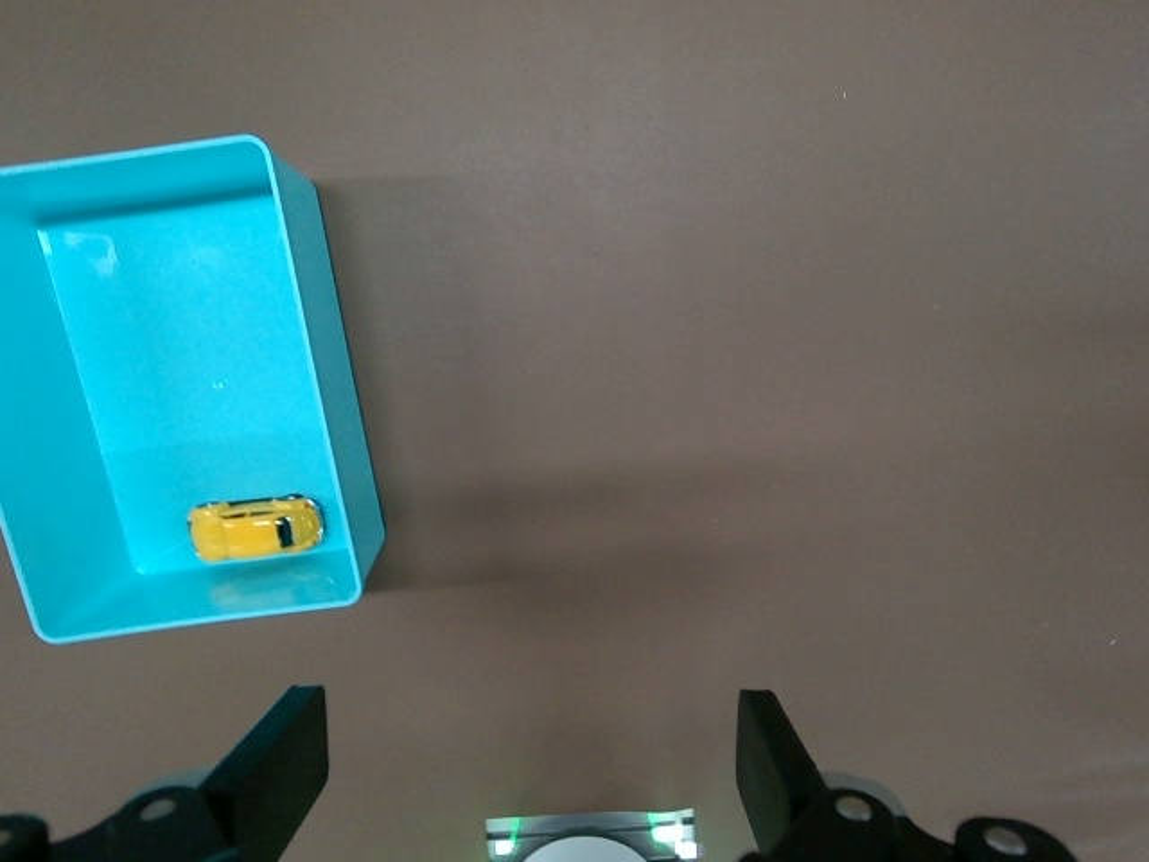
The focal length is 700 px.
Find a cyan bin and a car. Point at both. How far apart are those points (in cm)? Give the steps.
Cyan bin: at (176, 378), depth ≈ 56.5 cm
Car: at (273, 525), depth ≈ 55.7 cm
Offset across the image ≈ 14.6 cm
Depth offset = 56.5 − 55.7 = 0.8 cm
Distance = √(offset across the image² + depth offset²) = √(14.6² + 0.8²) = 14.6 cm
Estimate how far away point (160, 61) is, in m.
0.52
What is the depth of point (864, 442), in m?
0.58
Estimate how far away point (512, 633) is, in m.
0.61
